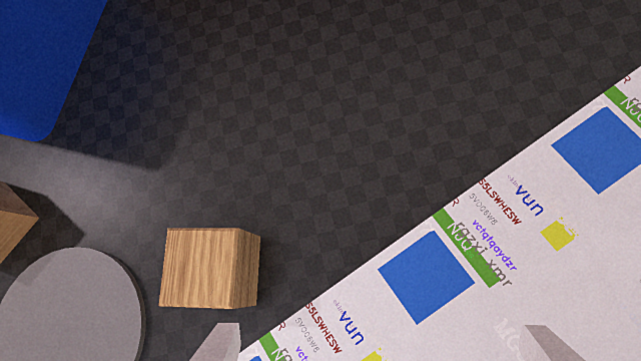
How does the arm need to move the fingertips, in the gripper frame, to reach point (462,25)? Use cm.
5.6 cm right / 8.0 cm up / 14.5 cm forward
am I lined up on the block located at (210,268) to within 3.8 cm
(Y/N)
N
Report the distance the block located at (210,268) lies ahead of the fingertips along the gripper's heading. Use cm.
5.8 cm
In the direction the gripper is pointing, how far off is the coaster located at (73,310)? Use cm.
8.0 cm
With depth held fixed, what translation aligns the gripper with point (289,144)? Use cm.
3.5 cm left / 2.0 cm up
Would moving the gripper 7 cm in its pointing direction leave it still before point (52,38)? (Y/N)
Y
